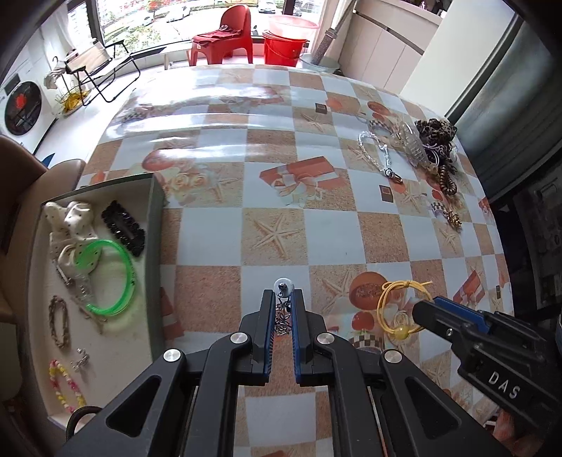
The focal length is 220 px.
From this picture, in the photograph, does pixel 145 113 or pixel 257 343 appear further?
pixel 145 113

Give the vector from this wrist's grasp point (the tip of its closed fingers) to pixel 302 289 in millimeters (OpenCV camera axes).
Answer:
(19, 13, 75)

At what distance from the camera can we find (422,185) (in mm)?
289

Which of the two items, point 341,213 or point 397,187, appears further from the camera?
point 397,187

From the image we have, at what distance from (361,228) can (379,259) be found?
0.04 metres

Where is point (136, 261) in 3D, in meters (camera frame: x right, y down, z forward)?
(-0.151, 0.022, 0.185)

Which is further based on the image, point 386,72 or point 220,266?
point 386,72

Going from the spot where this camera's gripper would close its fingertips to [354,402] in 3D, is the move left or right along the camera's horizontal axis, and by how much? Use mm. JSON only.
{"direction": "right", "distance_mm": 21}

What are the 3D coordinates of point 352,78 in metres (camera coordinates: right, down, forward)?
(0.496, -1.167, 1.184)

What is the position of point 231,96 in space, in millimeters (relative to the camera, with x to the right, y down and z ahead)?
(-86, -236, 292)

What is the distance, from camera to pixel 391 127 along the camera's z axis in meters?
0.33

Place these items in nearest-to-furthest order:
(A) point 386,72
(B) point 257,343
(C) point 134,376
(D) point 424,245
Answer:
(B) point 257,343
(C) point 134,376
(D) point 424,245
(A) point 386,72

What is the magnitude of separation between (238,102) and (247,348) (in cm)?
34.2

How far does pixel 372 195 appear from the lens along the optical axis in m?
0.26

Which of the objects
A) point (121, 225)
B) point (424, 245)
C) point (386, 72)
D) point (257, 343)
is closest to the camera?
point (257, 343)

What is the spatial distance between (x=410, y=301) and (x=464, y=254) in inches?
6.10

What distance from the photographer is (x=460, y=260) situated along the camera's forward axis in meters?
0.25

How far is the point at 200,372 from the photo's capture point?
65 millimetres

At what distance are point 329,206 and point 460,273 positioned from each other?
0.23 meters

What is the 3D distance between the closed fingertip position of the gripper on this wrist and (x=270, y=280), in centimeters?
7.5

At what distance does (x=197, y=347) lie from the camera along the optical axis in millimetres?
172

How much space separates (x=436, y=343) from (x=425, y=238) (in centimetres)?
14.2

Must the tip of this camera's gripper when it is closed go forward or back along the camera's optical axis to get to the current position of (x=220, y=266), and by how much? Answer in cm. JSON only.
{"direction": "forward", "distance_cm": 7.2}

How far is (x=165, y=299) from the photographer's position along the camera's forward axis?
0.597 feet

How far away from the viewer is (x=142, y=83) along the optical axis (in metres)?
0.29

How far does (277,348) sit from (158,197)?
19.3cm

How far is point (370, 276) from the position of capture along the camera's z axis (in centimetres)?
22.1
